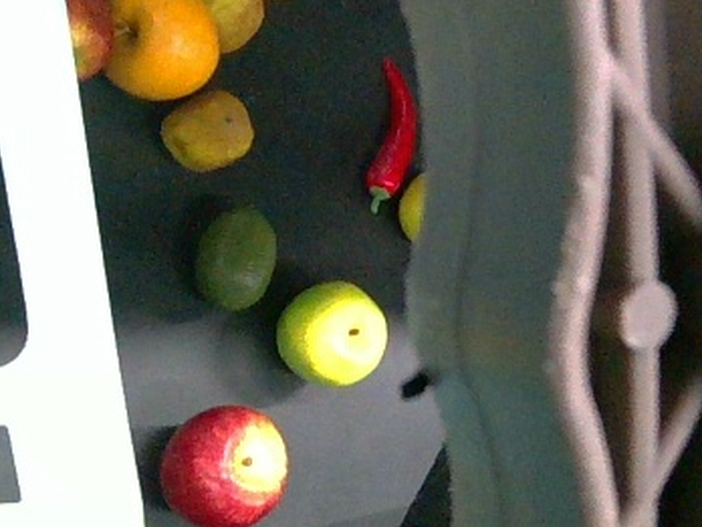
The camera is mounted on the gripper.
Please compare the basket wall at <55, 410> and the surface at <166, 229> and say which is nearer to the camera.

the basket wall at <55, 410>

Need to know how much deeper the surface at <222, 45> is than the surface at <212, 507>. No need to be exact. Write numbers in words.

twelve centimetres

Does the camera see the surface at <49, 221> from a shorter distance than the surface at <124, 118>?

yes

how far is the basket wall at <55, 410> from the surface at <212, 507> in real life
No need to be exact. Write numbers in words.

twenty-eight centimetres

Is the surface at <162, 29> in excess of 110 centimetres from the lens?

no

